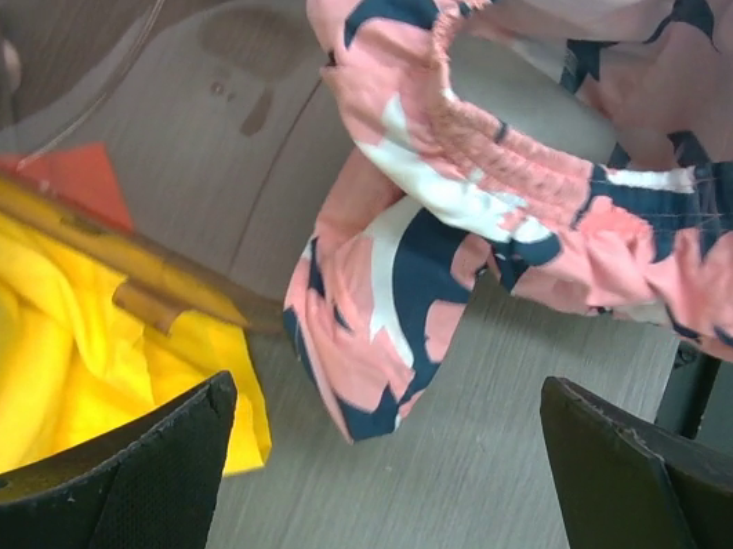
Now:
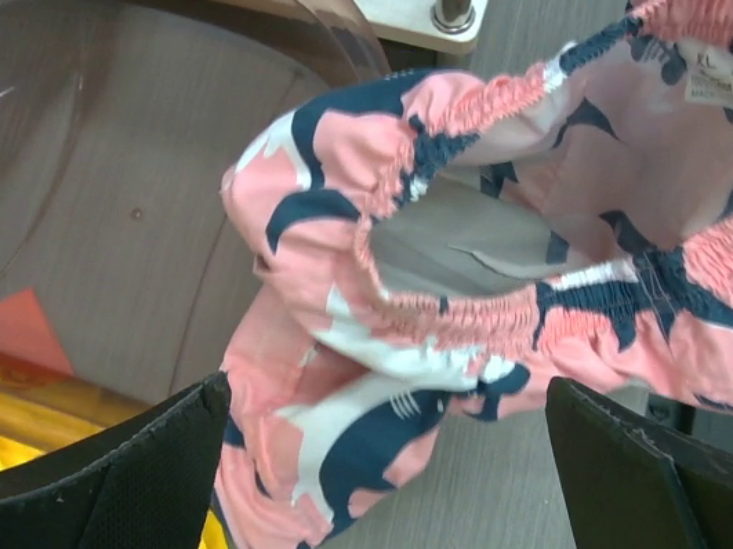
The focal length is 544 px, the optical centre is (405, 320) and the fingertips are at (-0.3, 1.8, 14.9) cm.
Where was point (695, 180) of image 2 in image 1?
out of view
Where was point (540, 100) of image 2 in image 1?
out of view
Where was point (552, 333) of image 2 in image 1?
[594, 221]
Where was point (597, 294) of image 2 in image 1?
[646, 200]
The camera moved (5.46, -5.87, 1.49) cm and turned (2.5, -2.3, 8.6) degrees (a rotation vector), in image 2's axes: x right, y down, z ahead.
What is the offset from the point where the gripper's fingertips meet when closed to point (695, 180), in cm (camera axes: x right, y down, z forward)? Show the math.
In image 1: out of view, so can't triangulate
Depth by eye ≈ 21.4 cm
Right of the camera = (x − centre x) × depth / focal length = (695 − 405) × 21.4 / 544 = 11.4 cm
Down from the camera = (y − centre y) × depth / focal length = (180 − 320) × 21.4 / 544 = -5.5 cm
From the fingertips = (right, down, depth) − fingertips = (11.4, -5.5, 21.4) − (-0.3, 1.8, 14.9) = (11.7, -7.3, 6.5) cm
If I closed now, would that point be between the fingertips? no
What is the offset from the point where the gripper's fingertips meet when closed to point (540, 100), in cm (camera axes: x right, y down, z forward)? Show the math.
In image 1: out of view, so can't triangulate
Depth by eye ≈ 15.4 cm
Right of the camera = (x − centre x) × depth / focal length = (540 − 405) × 15.4 / 544 = 3.8 cm
Down from the camera = (y − centre y) × depth / focal length = (100 − 320) × 15.4 / 544 = -6.2 cm
From the fingertips = (right, down, depth) − fingertips = (3.8, -6.2, 15.4) − (-0.3, 1.8, 14.9) = (4.1, -8.0, 0.5) cm
If I closed now, would that point be between the fingertips? no
